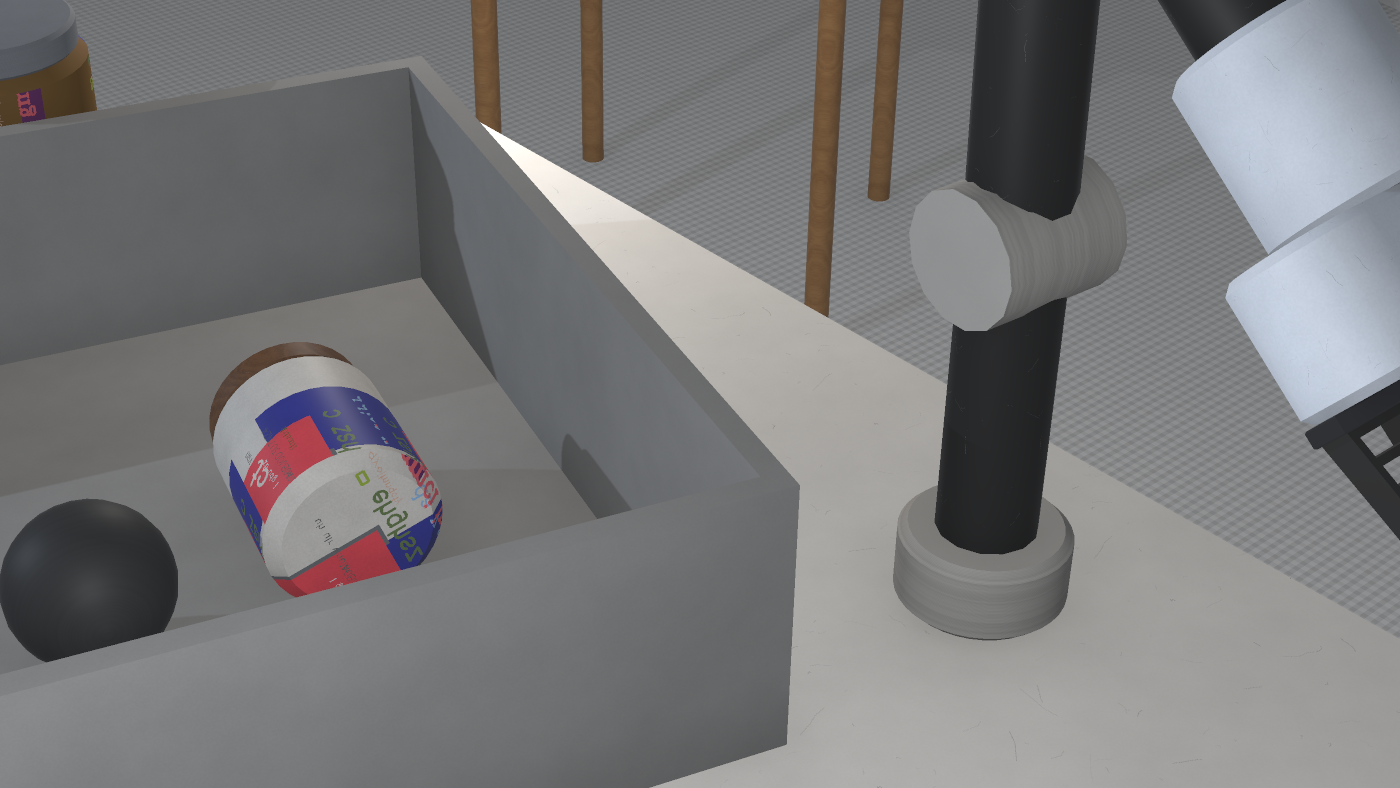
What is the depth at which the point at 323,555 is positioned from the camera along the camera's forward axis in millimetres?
845

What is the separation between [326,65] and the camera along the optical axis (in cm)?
303.1

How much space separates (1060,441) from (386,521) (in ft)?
4.89

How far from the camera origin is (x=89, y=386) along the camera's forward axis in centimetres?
100.7

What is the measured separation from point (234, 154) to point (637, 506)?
29.2 cm

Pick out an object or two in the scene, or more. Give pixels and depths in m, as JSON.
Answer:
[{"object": "jar", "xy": [321, 470], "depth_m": 0.829}]

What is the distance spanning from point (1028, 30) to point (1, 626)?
465 millimetres

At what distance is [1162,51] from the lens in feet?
10.24

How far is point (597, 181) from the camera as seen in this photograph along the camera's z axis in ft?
9.00

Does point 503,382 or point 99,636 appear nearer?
point 99,636

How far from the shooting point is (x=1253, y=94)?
0.63 m

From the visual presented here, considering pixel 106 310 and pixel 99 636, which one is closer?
pixel 99 636

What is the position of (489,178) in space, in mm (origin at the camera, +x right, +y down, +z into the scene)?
(-94, -96, 957)

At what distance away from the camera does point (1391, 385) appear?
0.62 m

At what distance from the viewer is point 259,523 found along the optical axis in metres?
0.84

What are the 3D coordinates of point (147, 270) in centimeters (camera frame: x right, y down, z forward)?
(-26.6, -5.9, 103.0)

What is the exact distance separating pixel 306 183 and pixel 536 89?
195.9cm
